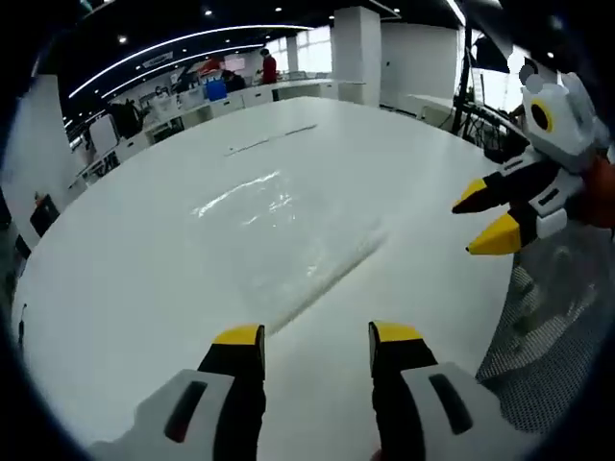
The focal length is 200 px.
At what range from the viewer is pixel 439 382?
0.048 m

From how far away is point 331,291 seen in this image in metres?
0.197

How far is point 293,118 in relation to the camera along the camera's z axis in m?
0.647

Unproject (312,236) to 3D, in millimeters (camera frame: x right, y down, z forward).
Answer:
(0, 4, 250)

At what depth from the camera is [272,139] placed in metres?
0.504

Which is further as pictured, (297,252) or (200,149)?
(200,149)

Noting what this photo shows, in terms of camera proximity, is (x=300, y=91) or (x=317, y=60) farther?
(x=317, y=60)

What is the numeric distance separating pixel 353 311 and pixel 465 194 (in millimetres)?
154

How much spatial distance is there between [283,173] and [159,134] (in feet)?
12.623

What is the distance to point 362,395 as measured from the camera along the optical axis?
0.123 metres

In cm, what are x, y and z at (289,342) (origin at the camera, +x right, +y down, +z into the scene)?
(-2.1, 9.6, 16.1)

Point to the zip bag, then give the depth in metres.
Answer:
(287, 234), 0.254 metres

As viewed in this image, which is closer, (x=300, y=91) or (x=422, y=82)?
(x=300, y=91)

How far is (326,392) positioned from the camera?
0.128 m

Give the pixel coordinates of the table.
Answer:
(125, 279)

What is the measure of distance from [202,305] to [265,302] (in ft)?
0.236

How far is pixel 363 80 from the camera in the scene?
307.2cm

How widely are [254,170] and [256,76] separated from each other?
3.879 metres

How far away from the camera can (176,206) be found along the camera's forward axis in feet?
1.034
